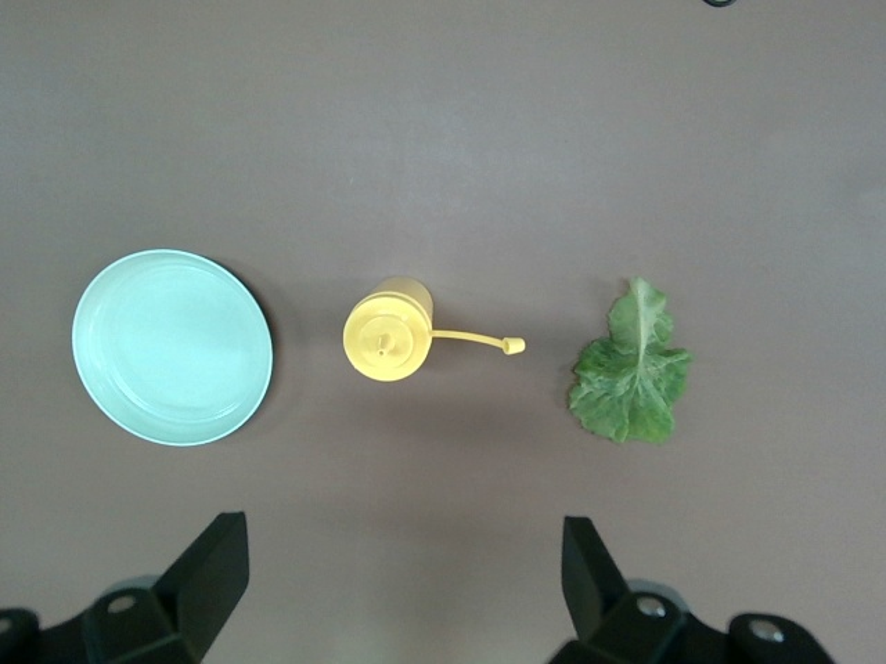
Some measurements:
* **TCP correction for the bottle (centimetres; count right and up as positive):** (-2.5, 3.9)
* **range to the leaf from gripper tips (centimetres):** 41.4
